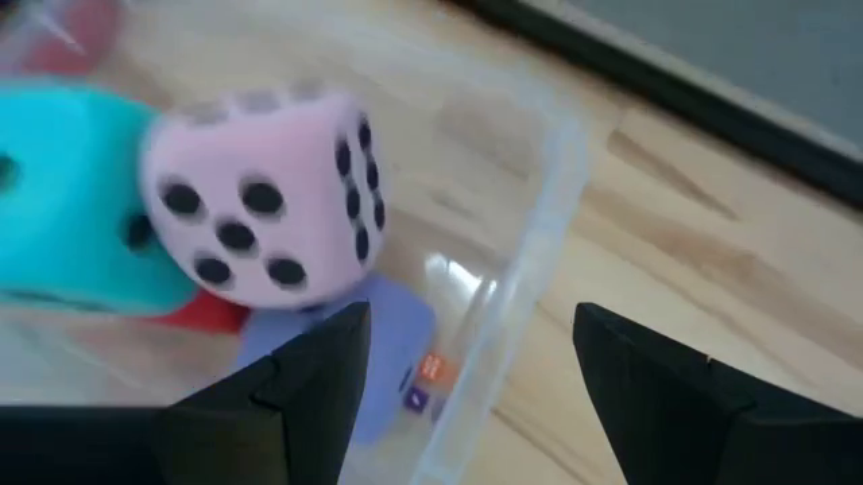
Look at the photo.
Q: If the pink die at (262, 175) is towed to the right on screen, is it being pulled toward the small blue plastic die at (85, 260)?
A: no
Q: Would it be a mistake to describe the pink die at (262, 175) as being to the right of the small blue plastic die at (85, 260) in this photo?
A: no
